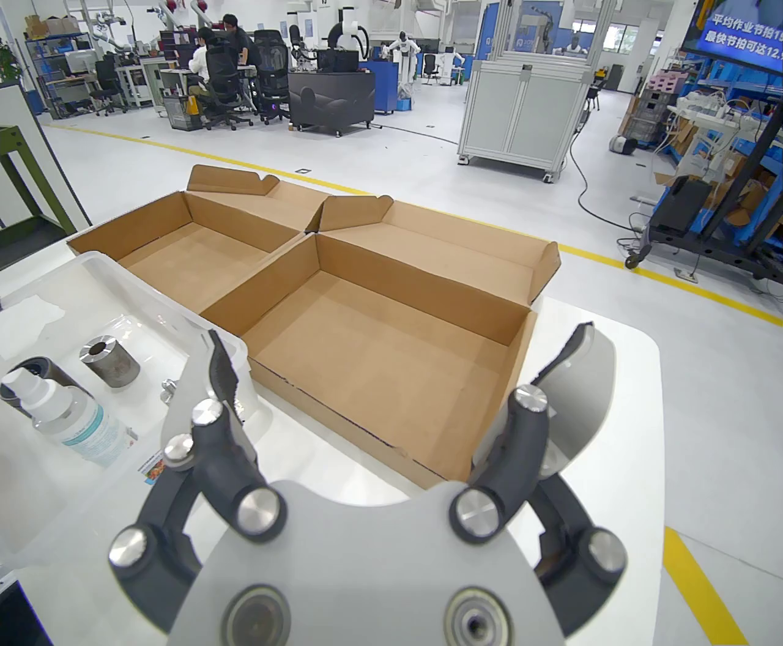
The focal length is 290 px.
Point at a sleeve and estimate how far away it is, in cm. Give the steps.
Position in the image: (110, 361)
Opposite edges: (89, 342), (133, 380)
Span in pixels = √((133 − 89)² + (380 − 342)²) = 58 px
True span ≈ 6.3 cm
Depth = focal length × true span ÷ span in pixels = 290 × 6.3 ÷ 58 = 31.5 cm
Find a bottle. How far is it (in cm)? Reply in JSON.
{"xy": [67, 417], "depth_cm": 22.0}
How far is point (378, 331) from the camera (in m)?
0.395
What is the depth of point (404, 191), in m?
2.389
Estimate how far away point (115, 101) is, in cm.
468.7
